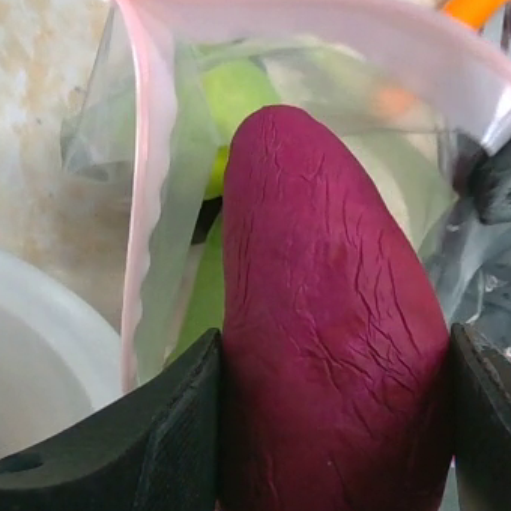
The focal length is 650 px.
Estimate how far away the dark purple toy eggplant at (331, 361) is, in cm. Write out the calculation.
True size ≈ 4.4 cm
Endpoints: (224, 361), (445, 361)
Size in the image = 445 − 224 = 221 px
Depth = focal length × true size / size in the image = 650 × 4.4 / 221 = 12.9 cm
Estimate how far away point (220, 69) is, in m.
0.142
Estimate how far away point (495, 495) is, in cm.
10.3
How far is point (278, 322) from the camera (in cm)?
12.5
